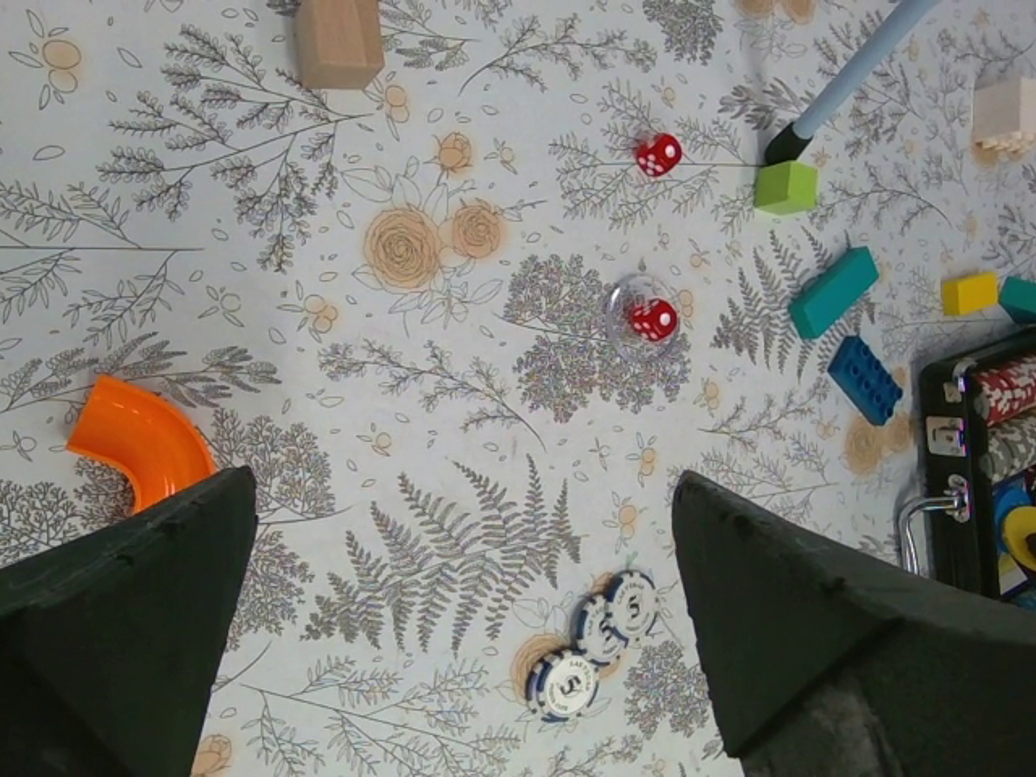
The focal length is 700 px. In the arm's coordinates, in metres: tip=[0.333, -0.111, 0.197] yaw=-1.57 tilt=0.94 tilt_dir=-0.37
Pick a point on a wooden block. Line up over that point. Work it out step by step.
Wooden block: at (342, 72)
Going straight down, the gripper lands at: (280, 430)
Offset right in the image ≈ 0.020 m
Offset up in the image ≈ 0.154 m
Image right, in the arm's axes = (cos(yaw), sin(yaw)) = (cos(-1.57), sin(-1.57)) = (0.001, -1.000)
Image up, in the arm's axes = (-sin(yaw), cos(yaw)) = (1.000, 0.001)
Move = offset right × image right + offset up × image up = 0.020 × (0.001, -1.000) + 0.154 × (1.000, 0.001) = (0.154, -0.020) m
Goal = tip + move = (0.333, -0.111) + (0.154, -0.020) = (0.487, -0.131) m
Length of the move = √(0.154² + (-0.020)²) = 0.155 m
Lined up already (within 0.02 m)? 0.155 ≥ 0.02, so no
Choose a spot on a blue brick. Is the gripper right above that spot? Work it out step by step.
Blue brick: at (857, 371)
Going straight down, the gripper lands at: (280, 430)
Offset right in the image ≈ 0.381 m
Offset up in the image ≈ 0.031 m
Image right, in the arm's axes = (cos(yaw), sin(yaw)) = (cos(-1.57), sin(-1.57)) = (0.001, -1.000)
Image up, in the arm's axes = (-sin(yaw), cos(yaw)) = (1.000, 0.001)
Move = offset right × image right + offset up × image up = 0.381 × (0.001, -1.000) + 0.031 × (1.000, 0.001) = (0.031, -0.381) m
Goal = tip + move = (0.333, -0.111) + (0.031, -0.381) = (0.364, -0.492) m
Length of the move = √(0.031² + (-0.381)²) = 0.382 m
Lined up (within 0.02 m)? 0.382 ≥ 0.02, so no
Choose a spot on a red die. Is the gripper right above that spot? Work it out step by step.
Red die: at (658, 154)
Going straight down, the gripper lands at: (280, 430)
Offset right in the image ≈ 0.200 m
Offset up in the image ≈ 0.148 m
Image right, in the arm's axes = (cos(yaw), sin(yaw)) = (cos(-1.57), sin(-1.57)) = (0.001, -1.000)
Image up, in the arm's axes = (-sin(yaw), cos(yaw)) = (1.000, 0.001)
Move = offset right × image right + offset up × image up = 0.200 × (0.001, -1.000) + 0.148 × (1.000, 0.001) = (0.148, -0.200) m
Goal = tip + move = (0.333, -0.111) + (0.148, -0.200) = (0.481, -0.311) m
Length of the move = √(0.148² + (-0.200)²) = 0.249 m
Lined up (within 0.02 m)? 0.249 ≥ 0.02, so no
